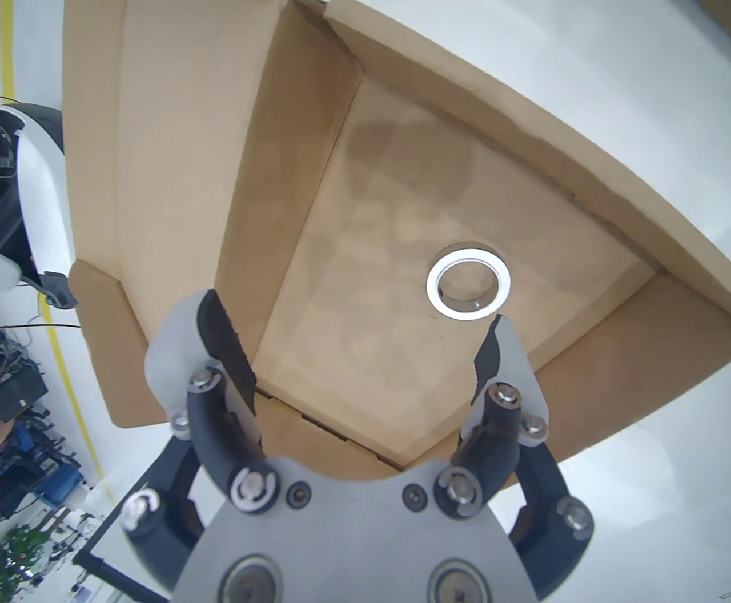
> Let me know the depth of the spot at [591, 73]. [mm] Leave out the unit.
118
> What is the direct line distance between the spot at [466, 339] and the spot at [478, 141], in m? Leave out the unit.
0.128
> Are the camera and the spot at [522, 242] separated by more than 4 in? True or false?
True.
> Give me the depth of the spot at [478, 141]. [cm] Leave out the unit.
14.0
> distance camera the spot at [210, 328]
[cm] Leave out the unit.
9.2
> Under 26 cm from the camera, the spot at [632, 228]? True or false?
True.
